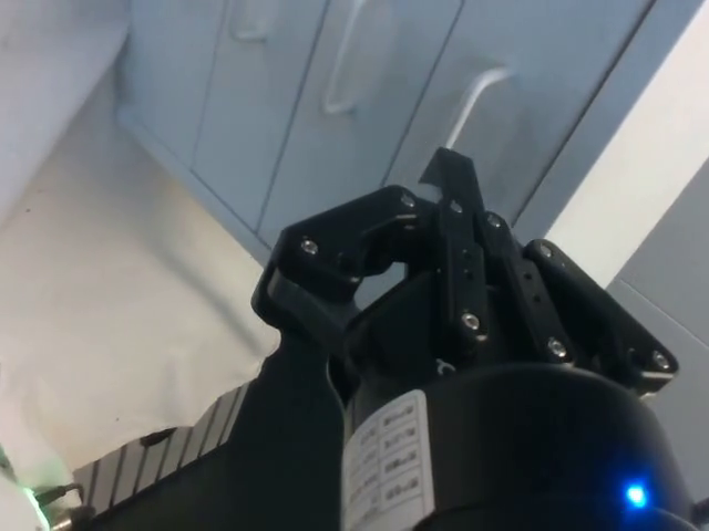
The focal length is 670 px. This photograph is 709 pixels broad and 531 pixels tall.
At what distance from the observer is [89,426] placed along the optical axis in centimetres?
82.0

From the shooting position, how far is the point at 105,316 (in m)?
0.70

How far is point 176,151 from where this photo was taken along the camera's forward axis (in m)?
0.50

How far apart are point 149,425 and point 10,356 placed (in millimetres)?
317

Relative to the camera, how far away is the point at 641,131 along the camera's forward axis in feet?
0.97

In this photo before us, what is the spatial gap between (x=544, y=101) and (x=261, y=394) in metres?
0.91

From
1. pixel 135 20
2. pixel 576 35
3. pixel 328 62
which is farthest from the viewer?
pixel 135 20

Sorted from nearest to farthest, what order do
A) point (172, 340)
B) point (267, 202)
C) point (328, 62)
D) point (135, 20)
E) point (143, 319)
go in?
point (328, 62), point (267, 202), point (135, 20), point (143, 319), point (172, 340)

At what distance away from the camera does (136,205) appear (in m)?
0.61

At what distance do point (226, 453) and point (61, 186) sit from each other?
716mm

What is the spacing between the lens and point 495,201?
12.75 inches

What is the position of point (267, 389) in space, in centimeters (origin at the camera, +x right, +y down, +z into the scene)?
(-14.9, 18.8, 112.3)

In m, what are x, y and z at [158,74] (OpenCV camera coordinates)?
(-0.141, -0.145, 0.484)

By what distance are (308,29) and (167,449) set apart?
813 mm

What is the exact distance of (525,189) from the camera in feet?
1.02

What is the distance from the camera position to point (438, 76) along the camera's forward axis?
32.4 centimetres

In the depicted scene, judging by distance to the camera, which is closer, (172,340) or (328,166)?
(328,166)

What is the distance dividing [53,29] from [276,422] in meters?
0.82

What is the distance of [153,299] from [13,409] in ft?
0.56

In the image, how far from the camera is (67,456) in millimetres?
820

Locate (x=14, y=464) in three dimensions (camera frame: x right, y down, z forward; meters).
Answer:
(-0.339, 0.185, 0.673)

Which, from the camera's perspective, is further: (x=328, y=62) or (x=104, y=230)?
(x=104, y=230)
